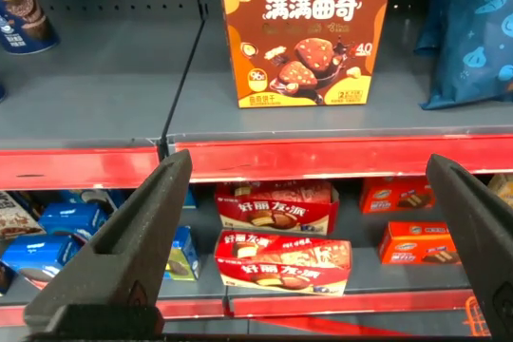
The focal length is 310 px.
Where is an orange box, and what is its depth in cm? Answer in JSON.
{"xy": [416, 242], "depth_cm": 60.1}
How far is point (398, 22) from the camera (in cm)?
46.6
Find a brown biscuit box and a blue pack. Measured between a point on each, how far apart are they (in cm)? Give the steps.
Brown biscuit box: pixel (304, 42), depth ≈ 27.5 cm
Blue pack: pixel (67, 218), depth ≈ 57.5 cm
Offset in the image plane ≈ 47.4 cm
Depth offset = 57.5 - 27.5 = 30.0 cm
Straight-line distance = sqrt(offset in the image plane^2 + depth offset^2) = sqrt(47.4^2 + 30.0^2) = 56.1 cm
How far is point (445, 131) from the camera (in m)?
0.307
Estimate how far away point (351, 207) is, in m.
0.739
